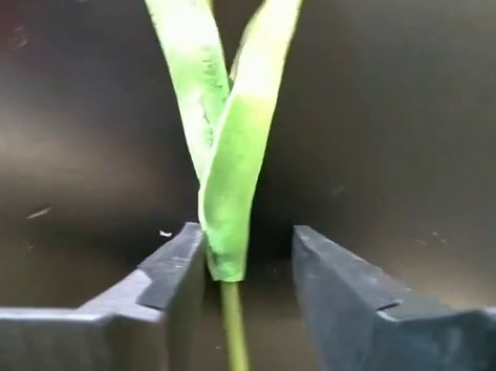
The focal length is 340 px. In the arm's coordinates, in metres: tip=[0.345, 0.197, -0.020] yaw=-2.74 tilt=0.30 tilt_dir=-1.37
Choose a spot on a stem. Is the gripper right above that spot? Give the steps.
Stem: pixel (232, 290)
Spot straight below the gripper: (252, 244)
Error right in the image ≈ -0.008 m
Error up in the image ≈ -0.011 m
Image right, in the arm's axes = (cos(yaw), sin(yaw)) = (cos(-2.74), sin(-2.74)) = (-0.920, -0.391)
Image up, in the arm's axes = (-sin(yaw), cos(yaw)) = (0.391, -0.920)
Move = error right * image right + error up * image up = -0.008 * (-0.920, -0.391) + (-0.011) * (0.391, -0.920) = (0.003, 0.013) m
New position = tip + move = (0.345, 0.197) + (0.003, 0.013) = (0.348, 0.210) m
Distance to move = sqrt(0.003^2 + 0.013^2) = 0.013 m
Lined up (within 0.02 m)? 0.013 < 0.02, so yes
